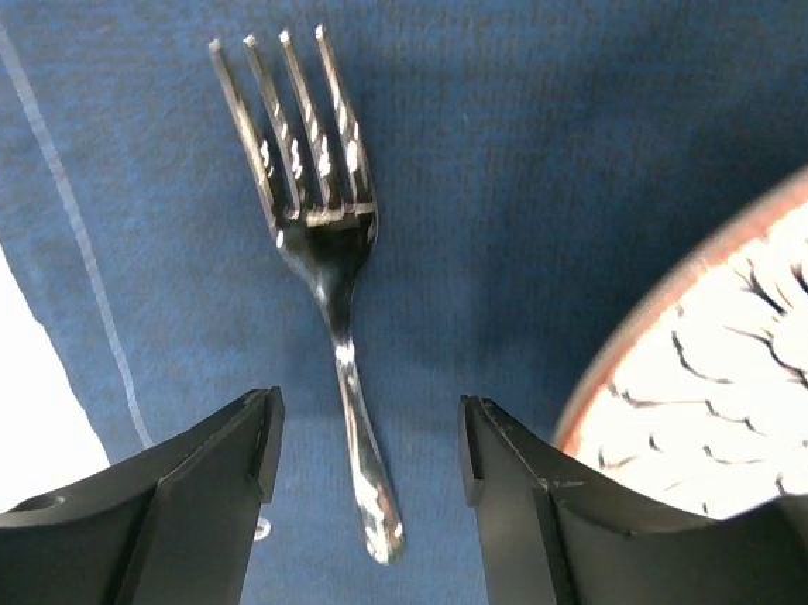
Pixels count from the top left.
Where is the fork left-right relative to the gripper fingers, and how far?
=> 1.0 cm to the left
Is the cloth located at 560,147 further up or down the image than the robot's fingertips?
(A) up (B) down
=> (A)
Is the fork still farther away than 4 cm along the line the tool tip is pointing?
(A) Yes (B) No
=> (B)
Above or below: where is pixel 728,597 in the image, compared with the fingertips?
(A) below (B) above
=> (A)
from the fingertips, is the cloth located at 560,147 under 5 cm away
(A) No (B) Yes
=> (A)
